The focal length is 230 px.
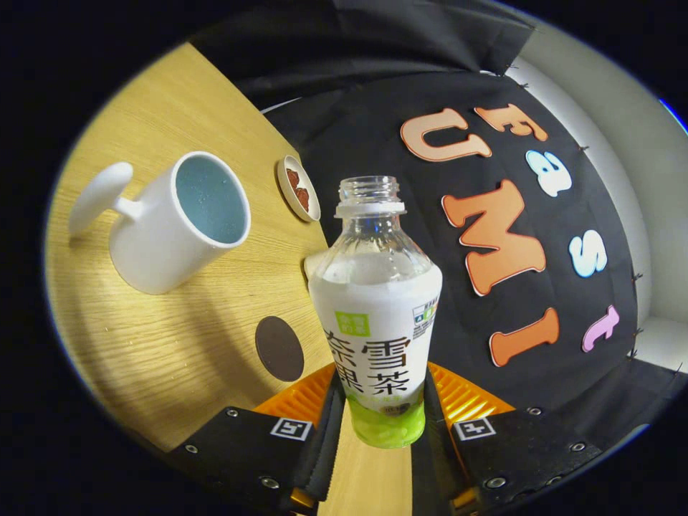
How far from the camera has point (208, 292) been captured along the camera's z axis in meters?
0.229

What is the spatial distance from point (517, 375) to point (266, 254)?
82.2 cm

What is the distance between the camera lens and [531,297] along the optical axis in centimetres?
54.7

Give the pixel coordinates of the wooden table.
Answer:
[163, 344]

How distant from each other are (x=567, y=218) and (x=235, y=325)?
1023mm

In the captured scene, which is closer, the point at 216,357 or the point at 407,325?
the point at 407,325

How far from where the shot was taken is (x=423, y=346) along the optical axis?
0.313 feet

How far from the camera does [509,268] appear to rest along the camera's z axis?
1.879 ft

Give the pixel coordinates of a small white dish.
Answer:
(297, 187)

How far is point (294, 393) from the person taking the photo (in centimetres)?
10.3

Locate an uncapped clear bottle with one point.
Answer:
(377,309)

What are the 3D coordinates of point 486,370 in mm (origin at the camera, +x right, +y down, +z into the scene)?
(422, 400, 547)

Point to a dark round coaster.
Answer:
(278, 347)

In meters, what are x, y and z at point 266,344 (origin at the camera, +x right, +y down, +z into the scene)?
(-0.101, 0.119, 0.263)

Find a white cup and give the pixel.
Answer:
[171, 221]

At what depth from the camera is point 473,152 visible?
0.660 metres

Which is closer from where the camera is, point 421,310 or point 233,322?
point 421,310

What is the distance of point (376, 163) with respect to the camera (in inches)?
28.60

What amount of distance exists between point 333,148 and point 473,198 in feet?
1.722

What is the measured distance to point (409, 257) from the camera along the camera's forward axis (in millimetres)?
88

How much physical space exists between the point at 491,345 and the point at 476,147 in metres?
0.784

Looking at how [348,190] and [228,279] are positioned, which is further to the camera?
[228,279]

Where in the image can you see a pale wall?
[666,216]
